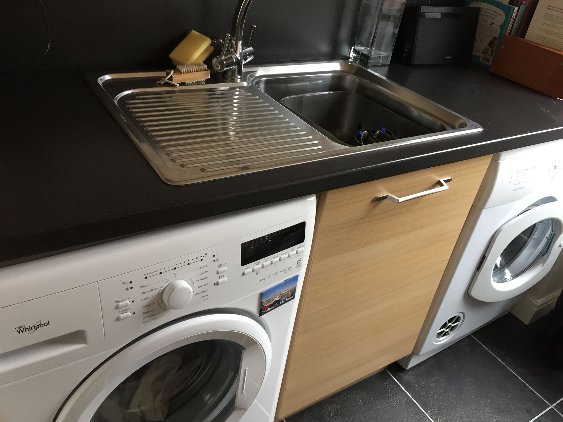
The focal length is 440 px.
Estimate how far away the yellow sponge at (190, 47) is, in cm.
110.0
